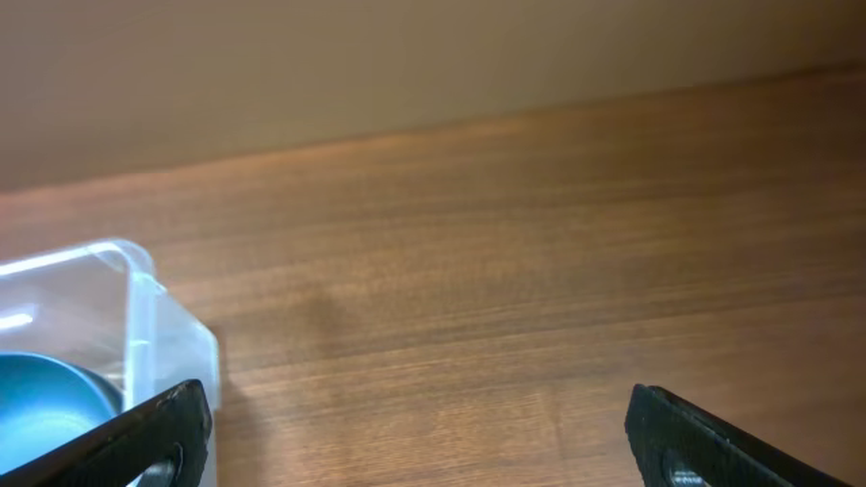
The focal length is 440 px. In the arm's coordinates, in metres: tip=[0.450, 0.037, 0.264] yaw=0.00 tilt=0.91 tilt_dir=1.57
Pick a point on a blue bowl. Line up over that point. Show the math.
Blue bowl: at (58, 399)
Where the gripper would land: (430, 450)
Offset right in the picture ≈ -0.274 m
Offset up in the picture ≈ 0.030 m
Picture right, in the arm's axes = (cos(yaw), sin(yaw)) = (cos(0.00), sin(0.00)) = (1.000, 0.000)
Picture up, in the arm's axes = (-sin(yaw), cos(yaw)) = (0.000, 1.000)
Move = offset right * picture right + offset up * picture up = -0.274 * (1.000, 0.000) + 0.030 * (0.000, 1.000) = (-0.274, 0.030) m
Goal = tip + move = (0.450, 0.037) + (-0.274, 0.030) = (0.176, 0.067) m
Length of the move = sqrt((-0.274)^2 + 0.030^2) = 0.276 m
Lined up before moving (within 0.02 m)? 0.276 >= 0.02, so no
